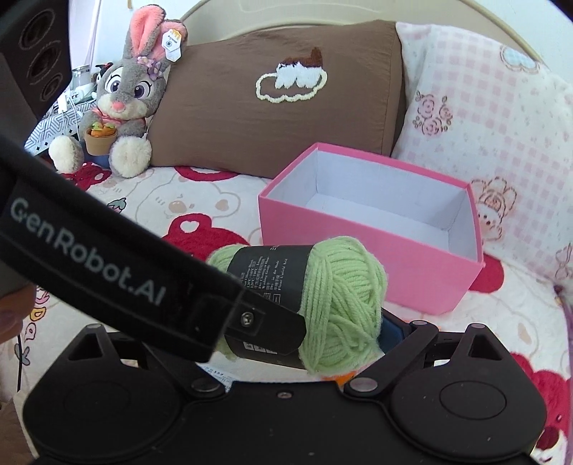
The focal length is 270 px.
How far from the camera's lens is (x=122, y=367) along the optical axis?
5.7 centimetres

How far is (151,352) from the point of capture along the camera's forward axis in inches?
2.62

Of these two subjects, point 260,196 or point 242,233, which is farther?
point 242,233

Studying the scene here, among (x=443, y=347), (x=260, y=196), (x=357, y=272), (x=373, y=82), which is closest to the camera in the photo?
(x=443, y=347)

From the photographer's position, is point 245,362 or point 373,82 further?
point 373,82

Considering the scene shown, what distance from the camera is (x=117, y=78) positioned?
49.3cm

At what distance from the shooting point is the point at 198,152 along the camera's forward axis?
0.605 meters

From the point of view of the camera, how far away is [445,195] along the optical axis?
15.94 inches

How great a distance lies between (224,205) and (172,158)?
0.876 ft

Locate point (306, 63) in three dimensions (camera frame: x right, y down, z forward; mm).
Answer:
(39, -350, 422)

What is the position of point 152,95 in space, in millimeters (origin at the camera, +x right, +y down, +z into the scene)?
(-365, -415, 579)

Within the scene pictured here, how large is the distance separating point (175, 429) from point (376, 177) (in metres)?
0.485

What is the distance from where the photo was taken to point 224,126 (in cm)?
54.4

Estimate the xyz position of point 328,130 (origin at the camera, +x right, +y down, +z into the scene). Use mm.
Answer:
(79, -216, 459)

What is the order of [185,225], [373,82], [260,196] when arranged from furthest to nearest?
[185,225] > [373,82] > [260,196]

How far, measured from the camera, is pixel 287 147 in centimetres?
51.2

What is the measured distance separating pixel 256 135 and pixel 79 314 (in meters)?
0.475

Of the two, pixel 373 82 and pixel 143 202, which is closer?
pixel 373 82

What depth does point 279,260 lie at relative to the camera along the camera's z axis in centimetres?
13.1

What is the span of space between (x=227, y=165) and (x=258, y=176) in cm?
8.1

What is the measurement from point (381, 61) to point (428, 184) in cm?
23.8

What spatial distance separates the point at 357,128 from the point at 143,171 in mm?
559

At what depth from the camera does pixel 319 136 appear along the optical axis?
0.473 metres
